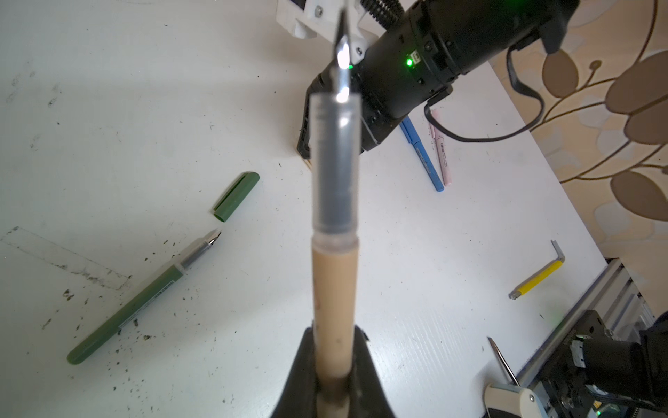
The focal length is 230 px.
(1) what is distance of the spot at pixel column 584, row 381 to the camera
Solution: 32.0 cm
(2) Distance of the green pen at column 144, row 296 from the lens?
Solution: 18.3 cm
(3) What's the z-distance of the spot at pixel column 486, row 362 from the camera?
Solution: 29.2 cm
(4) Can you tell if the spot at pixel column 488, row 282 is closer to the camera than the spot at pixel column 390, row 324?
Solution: no
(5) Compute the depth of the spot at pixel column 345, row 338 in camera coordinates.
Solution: 6.4 cm
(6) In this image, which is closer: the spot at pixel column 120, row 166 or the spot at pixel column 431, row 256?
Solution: the spot at pixel column 120, row 166
